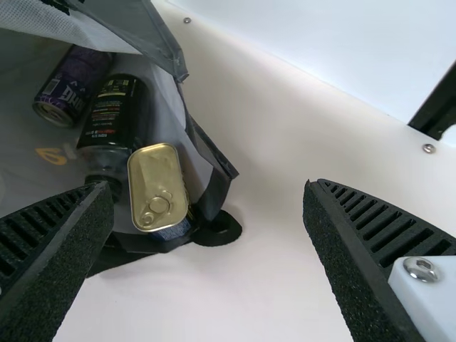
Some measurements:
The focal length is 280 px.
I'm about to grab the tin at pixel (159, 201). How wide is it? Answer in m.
0.056
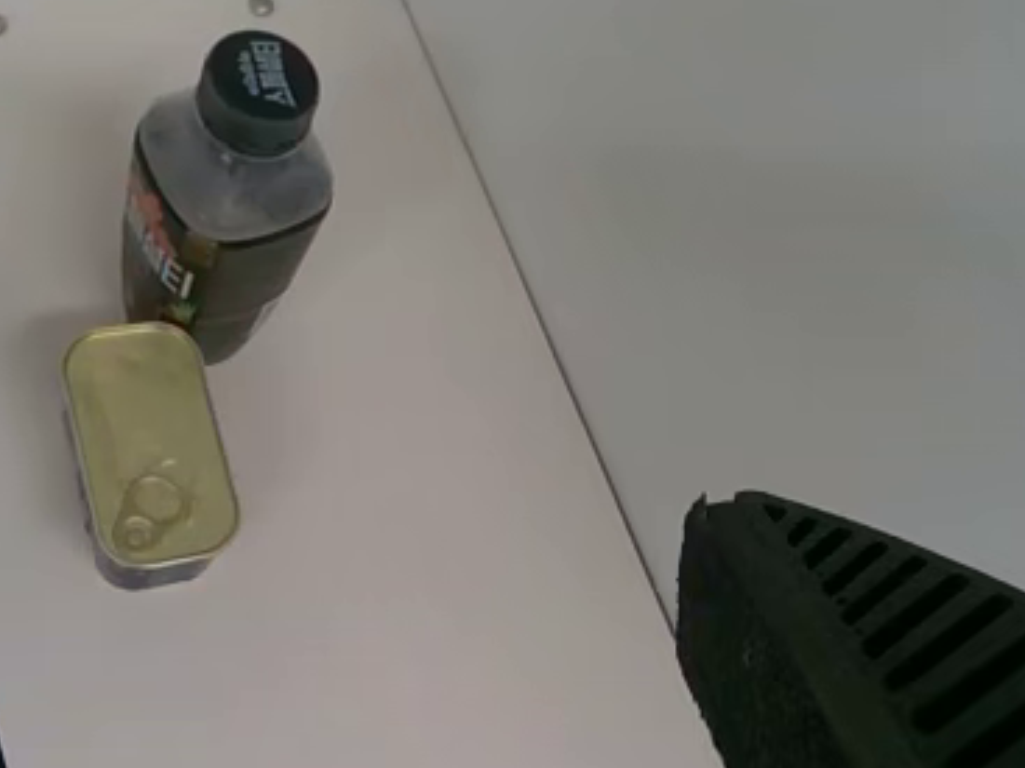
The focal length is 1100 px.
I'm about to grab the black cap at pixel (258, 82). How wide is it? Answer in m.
0.037
